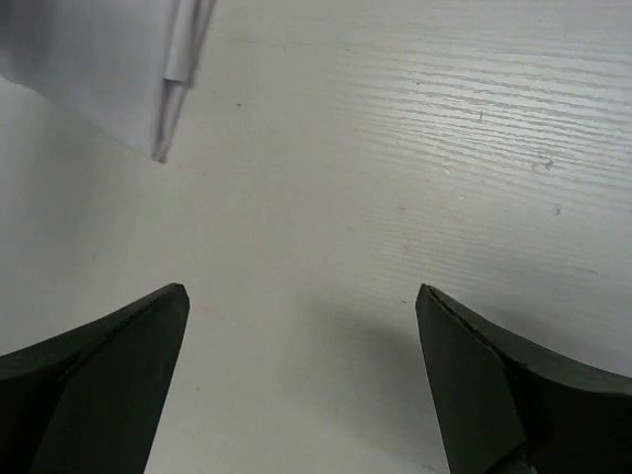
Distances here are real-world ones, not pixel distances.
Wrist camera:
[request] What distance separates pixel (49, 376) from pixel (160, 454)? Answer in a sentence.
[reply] The direct distance between pixel (49, 376) and pixel (160, 454) works out to 31.5 cm.
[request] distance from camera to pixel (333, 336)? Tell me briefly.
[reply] The camera sees pixel (333, 336) at a depth of 26.2 cm.
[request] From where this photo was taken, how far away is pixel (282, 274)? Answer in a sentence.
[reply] Seen from the camera, pixel (282, 274) lies at a depth of 27.6 cm.
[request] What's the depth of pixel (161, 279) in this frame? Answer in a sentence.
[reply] In this image, the depth of pixel (161, 279) is roughly 32.5 cm.
